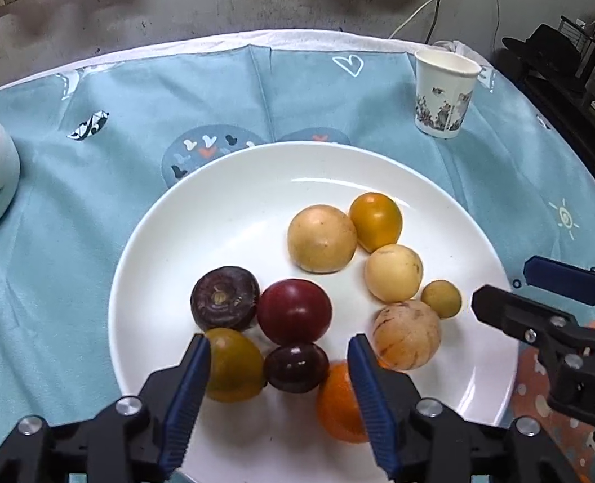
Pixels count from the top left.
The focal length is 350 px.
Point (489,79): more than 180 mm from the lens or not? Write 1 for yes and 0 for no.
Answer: 1
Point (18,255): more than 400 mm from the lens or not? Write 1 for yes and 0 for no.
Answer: 0
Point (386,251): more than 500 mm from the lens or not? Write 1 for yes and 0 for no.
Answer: 0
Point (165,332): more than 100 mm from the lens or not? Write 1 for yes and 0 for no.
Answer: 1
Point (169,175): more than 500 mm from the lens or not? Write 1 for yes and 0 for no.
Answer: 0
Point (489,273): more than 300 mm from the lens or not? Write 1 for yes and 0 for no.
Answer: 0
